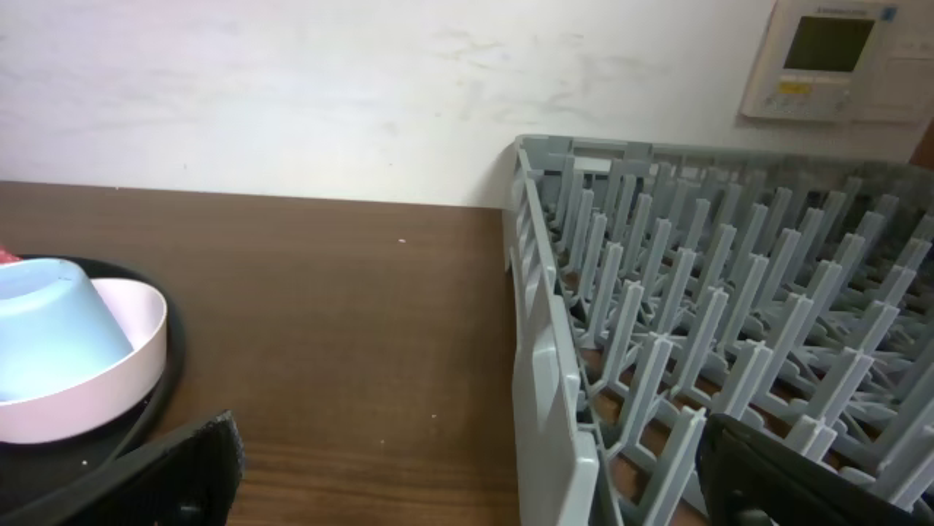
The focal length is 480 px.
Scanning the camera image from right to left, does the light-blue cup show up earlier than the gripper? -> no
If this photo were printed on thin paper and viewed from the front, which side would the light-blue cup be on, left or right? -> left
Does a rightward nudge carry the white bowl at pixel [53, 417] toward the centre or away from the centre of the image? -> toward the centre
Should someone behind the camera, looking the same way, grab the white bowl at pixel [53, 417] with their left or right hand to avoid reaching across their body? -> left
